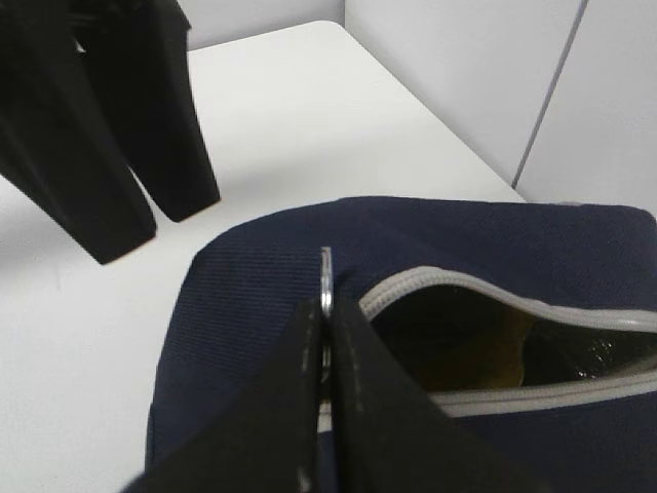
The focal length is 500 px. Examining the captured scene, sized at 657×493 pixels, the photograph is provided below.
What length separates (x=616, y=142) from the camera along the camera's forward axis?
1.266ft

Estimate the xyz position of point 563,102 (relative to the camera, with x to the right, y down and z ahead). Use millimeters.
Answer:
(192, -104, 420)

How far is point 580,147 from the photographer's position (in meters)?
0.42

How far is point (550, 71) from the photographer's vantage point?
42.2cm

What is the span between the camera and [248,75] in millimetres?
651

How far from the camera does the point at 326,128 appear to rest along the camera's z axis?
0.58 metres

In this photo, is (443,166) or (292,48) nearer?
(443,166)

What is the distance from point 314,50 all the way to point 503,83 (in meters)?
0.30

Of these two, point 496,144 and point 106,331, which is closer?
point 106,331

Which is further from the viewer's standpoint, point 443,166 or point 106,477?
point 443,166

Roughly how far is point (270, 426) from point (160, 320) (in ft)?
1.20

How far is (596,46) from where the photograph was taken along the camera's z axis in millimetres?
375

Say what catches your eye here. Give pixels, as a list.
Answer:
- zipper (493, 282)

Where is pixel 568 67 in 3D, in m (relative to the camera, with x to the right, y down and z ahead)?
(0.189, -0.128, 0.406)

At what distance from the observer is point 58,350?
1.291 ft

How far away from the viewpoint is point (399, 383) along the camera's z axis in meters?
0.08

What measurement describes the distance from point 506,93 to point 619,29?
12.9 cm

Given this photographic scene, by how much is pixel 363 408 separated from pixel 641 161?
1.241 ft
